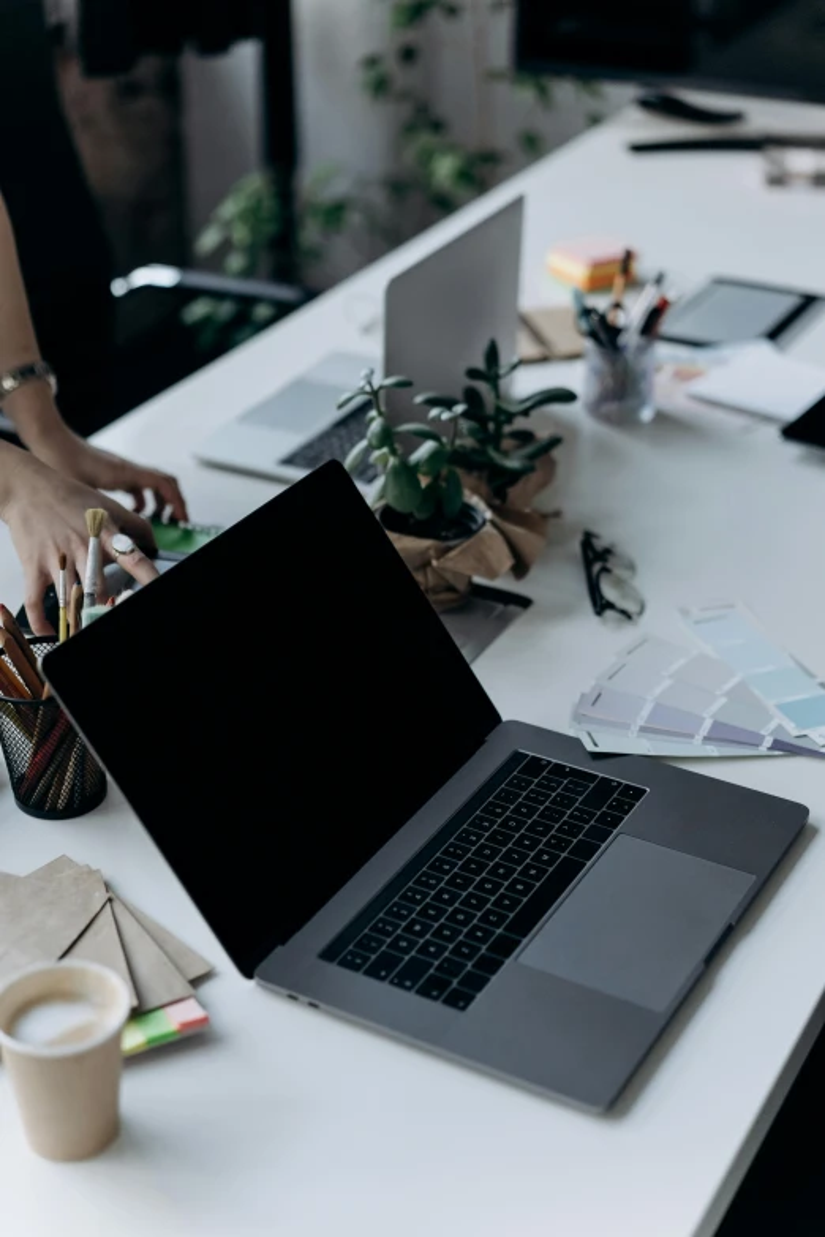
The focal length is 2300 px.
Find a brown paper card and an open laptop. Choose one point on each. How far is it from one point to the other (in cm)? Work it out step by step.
Brown paper card: pixel (150, 926), depth: about 143.8 cm
Open laptop: pixel (405, 811), depth: about 150.7 cm
Offset across the image: about 17.2 cm
Depth offset = 150.7 - 143.8 = 6.9 cm
Straight-line distance = sqrt(offset across the image^2 + depth offset^2) = sqrt(17.2^2 + 6.9^2) = 18.5 cm
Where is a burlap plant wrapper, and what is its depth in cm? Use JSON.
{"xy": [519, 512], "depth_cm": 182.7}
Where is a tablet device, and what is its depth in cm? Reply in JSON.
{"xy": [735, 313], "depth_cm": 229.3}
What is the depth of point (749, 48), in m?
2.661
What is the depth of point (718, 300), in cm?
232.6
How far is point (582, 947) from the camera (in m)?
1.403
